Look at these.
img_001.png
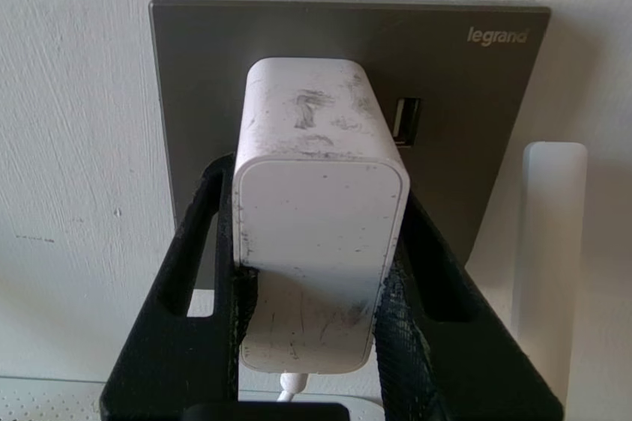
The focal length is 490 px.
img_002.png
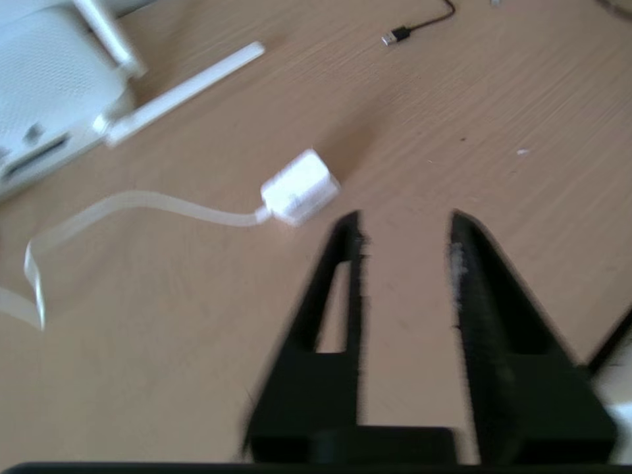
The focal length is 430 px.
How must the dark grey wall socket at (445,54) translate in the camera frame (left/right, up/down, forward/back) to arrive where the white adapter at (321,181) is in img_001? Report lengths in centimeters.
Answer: 3.2 cm to the left, 3.0 cm down, 2.6 cm back.
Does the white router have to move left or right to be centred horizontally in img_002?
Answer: Right.
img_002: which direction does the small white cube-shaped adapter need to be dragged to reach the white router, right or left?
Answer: Left.
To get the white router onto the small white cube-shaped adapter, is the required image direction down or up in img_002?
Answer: Down.
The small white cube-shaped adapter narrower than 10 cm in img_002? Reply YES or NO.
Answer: YES.
